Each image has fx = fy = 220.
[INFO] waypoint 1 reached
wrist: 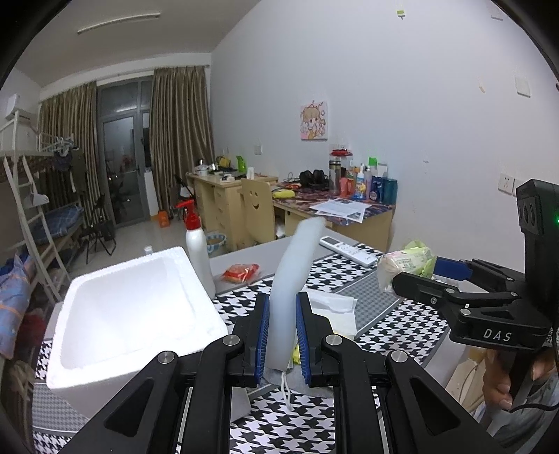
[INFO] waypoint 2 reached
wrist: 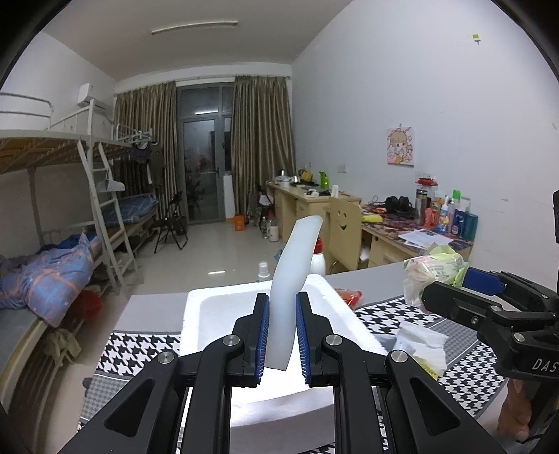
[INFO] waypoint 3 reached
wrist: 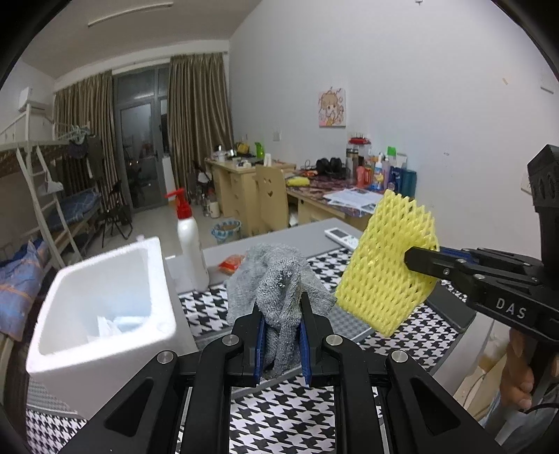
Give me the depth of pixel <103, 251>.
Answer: Roughly 2.02 m.
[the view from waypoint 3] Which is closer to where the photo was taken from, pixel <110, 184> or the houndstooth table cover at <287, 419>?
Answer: The houndstooth table cover at <287, 419>.
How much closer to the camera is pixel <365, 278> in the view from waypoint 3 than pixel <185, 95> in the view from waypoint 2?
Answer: 2.79 m.
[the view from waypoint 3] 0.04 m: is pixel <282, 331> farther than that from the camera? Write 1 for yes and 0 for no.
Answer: 1
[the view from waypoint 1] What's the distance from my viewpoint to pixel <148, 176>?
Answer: Roughly 3.06 m.
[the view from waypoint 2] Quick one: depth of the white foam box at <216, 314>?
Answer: Roughly 0.24 m.
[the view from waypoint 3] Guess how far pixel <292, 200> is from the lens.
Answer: Roughly 1.20 m.
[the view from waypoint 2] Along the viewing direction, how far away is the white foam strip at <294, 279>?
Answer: Roughly 0.13 m.
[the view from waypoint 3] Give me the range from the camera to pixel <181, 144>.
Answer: Roughly 3.07 m.
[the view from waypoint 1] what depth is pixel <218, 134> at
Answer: Roughly 3.10 m.
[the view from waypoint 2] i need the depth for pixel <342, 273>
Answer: Roughly 0.60 m.
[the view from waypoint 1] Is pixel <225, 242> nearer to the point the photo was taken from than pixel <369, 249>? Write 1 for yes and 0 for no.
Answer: 0
